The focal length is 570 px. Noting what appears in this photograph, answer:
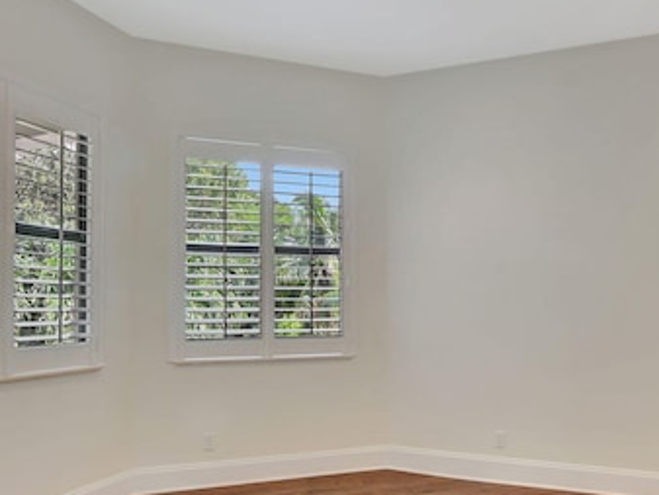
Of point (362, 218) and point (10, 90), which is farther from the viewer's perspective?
point (362, 218)

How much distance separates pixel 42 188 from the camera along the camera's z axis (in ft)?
10.5

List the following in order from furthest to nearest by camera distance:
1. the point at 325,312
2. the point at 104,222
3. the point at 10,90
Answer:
the point at 325,312 → the point at 104,222 → the point at 10,90

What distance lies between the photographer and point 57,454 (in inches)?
124

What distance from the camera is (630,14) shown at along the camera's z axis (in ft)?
11.8

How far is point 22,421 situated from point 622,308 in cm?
374

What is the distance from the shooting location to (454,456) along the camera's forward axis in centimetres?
406

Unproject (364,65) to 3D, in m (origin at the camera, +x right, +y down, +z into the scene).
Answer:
(0.26, -1.32, 4.33)

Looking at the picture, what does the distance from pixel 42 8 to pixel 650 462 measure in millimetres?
4625

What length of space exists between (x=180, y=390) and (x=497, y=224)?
253cm

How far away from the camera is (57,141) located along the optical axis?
3318mm

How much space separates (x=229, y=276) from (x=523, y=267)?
2.08 metres

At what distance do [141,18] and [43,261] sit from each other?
1.62m

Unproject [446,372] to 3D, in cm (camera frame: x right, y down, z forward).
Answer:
(87, 94, 416)

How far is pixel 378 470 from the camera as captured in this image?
4.16 m

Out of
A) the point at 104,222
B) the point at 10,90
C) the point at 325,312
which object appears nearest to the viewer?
the point at 10,90

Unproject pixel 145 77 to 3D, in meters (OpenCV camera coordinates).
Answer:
(-1.24, -1.13, 3.93)

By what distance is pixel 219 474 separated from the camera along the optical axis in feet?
12.5

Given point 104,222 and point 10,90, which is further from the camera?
point 104,222

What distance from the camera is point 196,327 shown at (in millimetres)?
3877

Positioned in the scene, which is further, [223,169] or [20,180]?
[223,169]

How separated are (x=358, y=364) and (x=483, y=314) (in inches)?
39.5

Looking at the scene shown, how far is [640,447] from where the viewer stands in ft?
12.0
